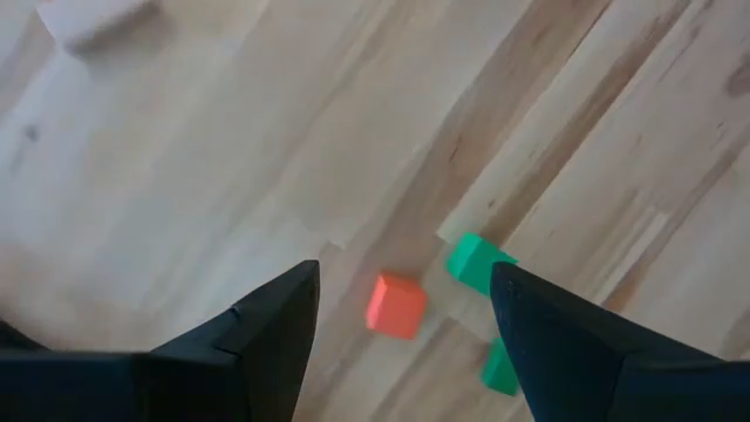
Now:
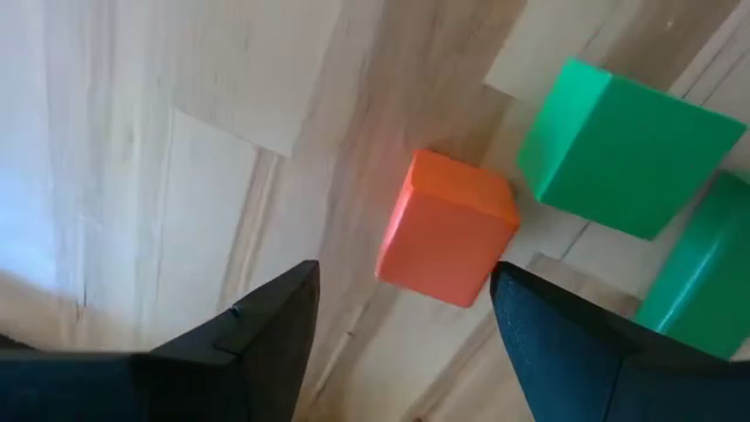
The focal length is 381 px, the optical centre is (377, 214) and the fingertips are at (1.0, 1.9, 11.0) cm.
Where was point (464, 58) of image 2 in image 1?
[429, 221]
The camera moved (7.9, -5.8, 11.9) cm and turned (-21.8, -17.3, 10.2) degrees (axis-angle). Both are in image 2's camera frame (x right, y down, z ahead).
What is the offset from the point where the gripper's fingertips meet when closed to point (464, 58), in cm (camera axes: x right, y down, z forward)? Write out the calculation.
Match in image 1: (429, 221)
Lens distortion: small
Corrected for the turn = (429, 221) rotated by (21.8, 17.3, -10.2) degrees = (552, 39)
Parallax in x = 552 − 464 = 88 px
Pixels from centre = 552 − 377 = 175 px
Depth = (focal length × move right − pixels from centre × move ahead) / parallax = (381 × 7.9 − 175 × 11.9) / 88 = (3009.9 − 2082.5) / 88 = 927.4 / 88 = 10.5 cm
Right of the camera = (x − centre x) × depth / focal length = (464 − 377) × 10.5 / 381 = 2.4 cm
Down from the camera = (y − centre y) × depth / focal length = (58 − 214) × 10.5 / 381 = -4.3 cm
From the fingertips = (right, down, depth) − fingertips = (2.4, -4.3, 10.5) − (1.0, 1.9, 11.0) = (1.4, -6.2, -0.5) cm
Is that point where the fingertips would close? no
